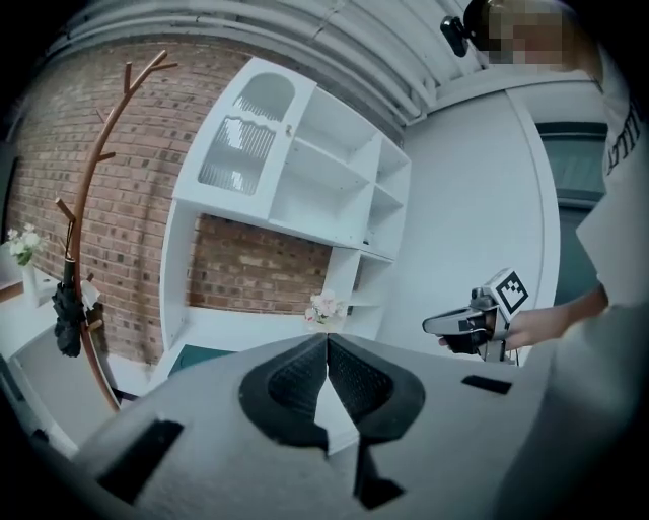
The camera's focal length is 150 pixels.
What distance is the spot at (378, 211) from the camera at?
Answer:
Approx. 37.5 inches
Which sits in front relative to the camera, the box located at (196, 355) or the spot at (282, 173)?
Answer:
The box located at (196, 355)
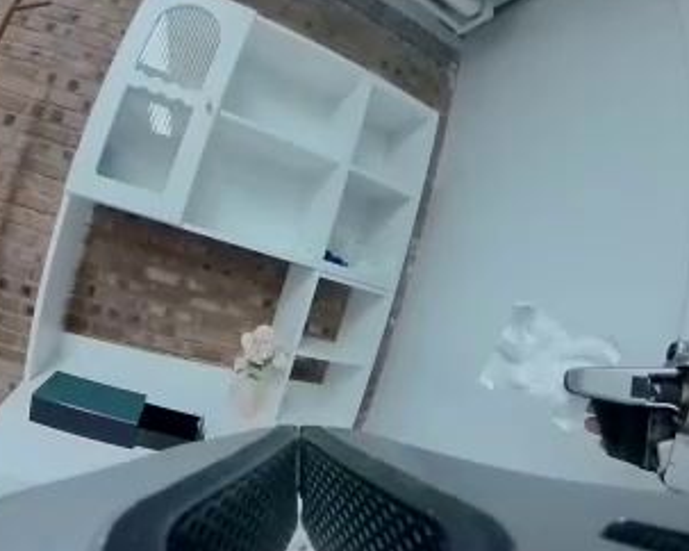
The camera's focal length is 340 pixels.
What distance is the box located at (85, 406) from the camera at?
Answer:
Approx. 23.2 inches
Which sits in front relative to the camera, the spot at (328, 449) or the spot at (103, 33)?
Answer:
The spot at (328, 449)
